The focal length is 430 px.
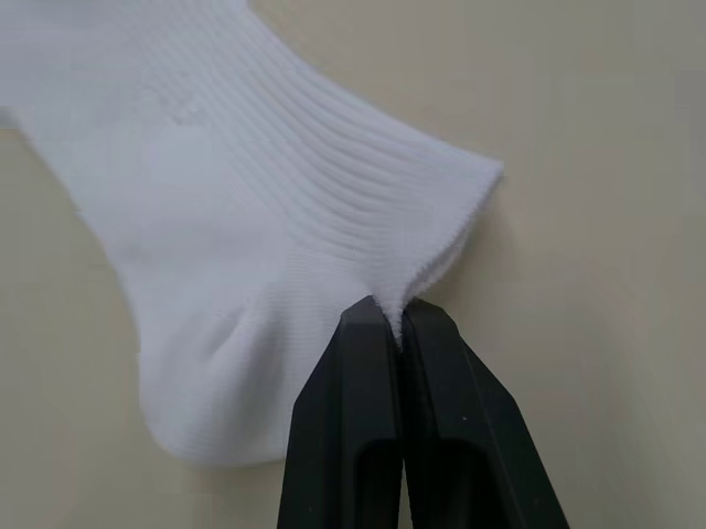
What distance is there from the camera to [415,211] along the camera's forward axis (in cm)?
10.1

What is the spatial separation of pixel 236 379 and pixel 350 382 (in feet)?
0.113

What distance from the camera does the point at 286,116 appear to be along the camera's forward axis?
0.409 ft

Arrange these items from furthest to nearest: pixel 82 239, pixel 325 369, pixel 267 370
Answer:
pixel 82 239
pixel 267 370
pixel 325 369

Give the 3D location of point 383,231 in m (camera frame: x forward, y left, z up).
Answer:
(0.102, -0.007, 0.007)

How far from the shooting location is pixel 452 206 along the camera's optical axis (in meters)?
0.099

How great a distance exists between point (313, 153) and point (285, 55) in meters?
0.037

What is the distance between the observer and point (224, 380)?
0.088m

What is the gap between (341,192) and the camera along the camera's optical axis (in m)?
0.111

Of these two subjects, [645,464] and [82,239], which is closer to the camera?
[645,464]

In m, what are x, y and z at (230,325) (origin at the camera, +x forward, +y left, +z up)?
(0.098, 0.028, -0.015)

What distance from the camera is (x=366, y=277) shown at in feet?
0.321

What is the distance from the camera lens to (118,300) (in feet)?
0.360

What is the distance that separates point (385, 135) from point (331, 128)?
16 mm

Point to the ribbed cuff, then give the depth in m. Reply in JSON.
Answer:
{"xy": [365, 189], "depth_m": 0.109}

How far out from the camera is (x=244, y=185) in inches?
4.72

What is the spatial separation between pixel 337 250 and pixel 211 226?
36 mm

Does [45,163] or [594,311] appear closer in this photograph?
[594,311]
